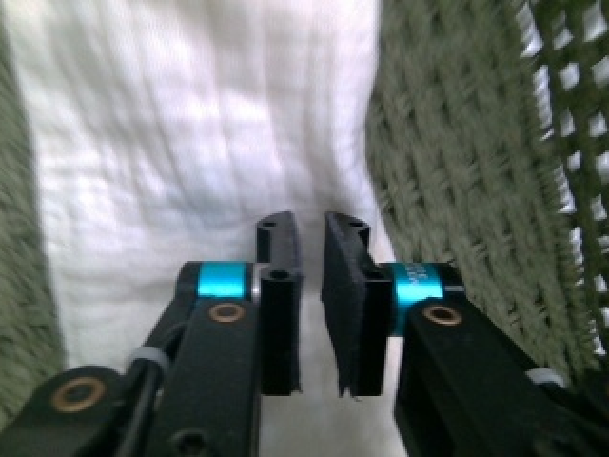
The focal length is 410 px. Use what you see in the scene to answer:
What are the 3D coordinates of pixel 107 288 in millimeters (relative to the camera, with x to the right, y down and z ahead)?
(-55, 17, 111)

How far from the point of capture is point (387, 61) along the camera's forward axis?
0.121m

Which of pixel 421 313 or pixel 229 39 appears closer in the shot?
pixel 421 313

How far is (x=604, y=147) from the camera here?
121 mm

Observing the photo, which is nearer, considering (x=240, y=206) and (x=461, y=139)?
(x=240, y=206)

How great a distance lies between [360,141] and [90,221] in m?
0.077

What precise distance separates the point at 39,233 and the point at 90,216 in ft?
0.045

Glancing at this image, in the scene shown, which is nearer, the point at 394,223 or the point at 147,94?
the point at 147,94

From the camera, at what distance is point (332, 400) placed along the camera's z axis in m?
0.117

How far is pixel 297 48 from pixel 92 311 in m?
0.092

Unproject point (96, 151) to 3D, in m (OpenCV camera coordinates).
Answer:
(-0.056, -0.021, 0.106)

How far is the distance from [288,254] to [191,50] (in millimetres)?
63

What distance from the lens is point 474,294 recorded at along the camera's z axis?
5.36 inches

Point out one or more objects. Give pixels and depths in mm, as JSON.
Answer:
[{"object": "cloth", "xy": [191, 155], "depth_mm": 111}]

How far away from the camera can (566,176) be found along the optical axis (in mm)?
135

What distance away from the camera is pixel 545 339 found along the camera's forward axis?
0.478ft

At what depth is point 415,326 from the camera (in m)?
0.069

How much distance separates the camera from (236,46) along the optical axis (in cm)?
11.0
